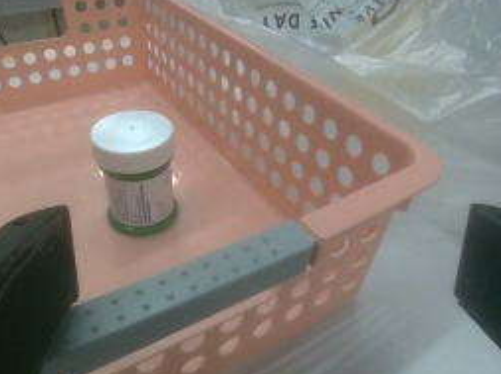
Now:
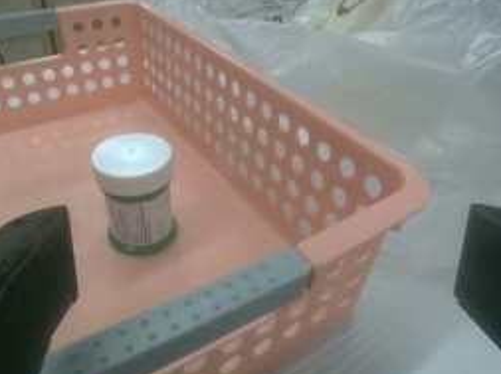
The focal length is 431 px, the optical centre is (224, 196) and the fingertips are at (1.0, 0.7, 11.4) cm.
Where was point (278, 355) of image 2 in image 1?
[279, 338]
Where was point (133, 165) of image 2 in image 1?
[133, 141]
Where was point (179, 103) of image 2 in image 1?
[182, 85]
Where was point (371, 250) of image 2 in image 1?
[377, 230]
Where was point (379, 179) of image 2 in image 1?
[387, 156]
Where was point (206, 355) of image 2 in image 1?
[205, 332]
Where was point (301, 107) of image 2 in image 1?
[308, 84]
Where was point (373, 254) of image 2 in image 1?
[379, 235]
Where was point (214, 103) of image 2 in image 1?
[218, 84]
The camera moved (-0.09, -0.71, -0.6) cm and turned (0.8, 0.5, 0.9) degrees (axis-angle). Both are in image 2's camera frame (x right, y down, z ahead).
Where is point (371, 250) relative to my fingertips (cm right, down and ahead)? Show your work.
In image 1: (377, 230)
Lens distortion: small
Corrected for the turn = (377, 230) rotated by (-0.8, -0.5, -0.9) degrees = (374, 234)
Shift in y = 234 - 250 = -16 px
Pixels from centre = 234 - 196 = 38 px
Depth = (focal length · move down - pixels from centre · move ahead) / shift = (431 · (-0.71) - 38 · (-0.6)) / (-16) = (-306.01 - (-22.8)) / (-16) = -283.21 / (-16) = 17.7 cm
Right of the camera = (x - centre x) · depth / focal length = (371 - 224) · 17.7 / 431 = 6.0 cm
Down from the camera = (y - centre y) · depth / focal length = (250 - 196) · 17.7 / 431 = 2.2 cm
From the fingertips = (right, down, depth) - fingertips = (6.0, 2.2, 17.7) - (1.0, 0.7, 11.4) = (5.0, 1.5, 6.3) cm
Is that point where the fingertips would close? no
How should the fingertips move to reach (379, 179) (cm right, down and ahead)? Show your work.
In image 1: (387, 156)
Lens distortion: small
Corrected for the turn = (387, 156) rotated by (-0.8, -0.5, -0.9) degrees = (382, 160)
Shift in y = 160 - 179 = -19 px
Pixels from centre = 160 - 196 = -36 px
Depth = (focal length · move down - pixels from centre · move ahead) / shift = (431 · (-0.71) - (-36) · (-0.6)) / (-19) = (-306.01 - 21.6) / (-19) = -327.61 / (-19) = 17.2 cm
Right of the camera = (x - centre x) · depth / focal length = (379 - 224) · 17.2 / 431 = 6.2 cm
Down from the camera = (y - centre y) · depth / focal length = (179 - 196) · 17.2 / 431 = -0.7 cm
From the fingertips = (right, down, depth) - fingertips = (6.2, -0.7, 17.2) - (1.0, 0.7, 11.4) = (5.2, -1.4, 5.8) cm
Is that point where the fingertips would close? no
